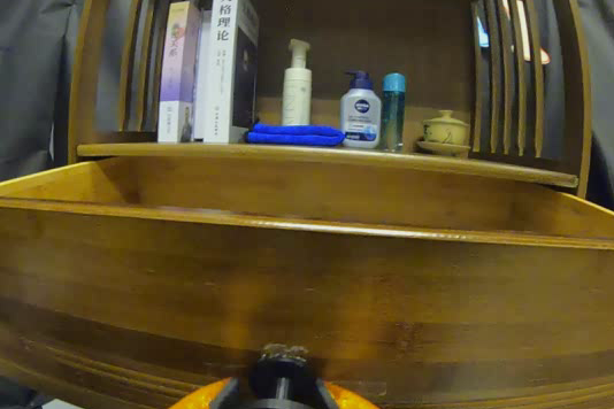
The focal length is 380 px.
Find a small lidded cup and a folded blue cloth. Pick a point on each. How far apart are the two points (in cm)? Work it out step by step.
Small lidded cup: pixel (445, 131), depth ≈ 52.9 cm
Folded blue cloth: pixel (294, 131), depth ≈ 50.1 cm
Offset across the image ≈ 23.7 cm
Depth offset = 52.9 - 50.1 = 2.8 cm
Distance = √(offset across the image² + depth offset²) = √(23.7² + 2.8²) = 23.9 cm
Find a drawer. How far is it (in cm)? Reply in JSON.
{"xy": [322, 301], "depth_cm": 14.1}
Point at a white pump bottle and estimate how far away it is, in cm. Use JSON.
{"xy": [297, 83], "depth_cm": 53.3}
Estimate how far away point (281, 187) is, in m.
0.411
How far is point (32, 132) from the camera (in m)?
0.728
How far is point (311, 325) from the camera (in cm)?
14.5
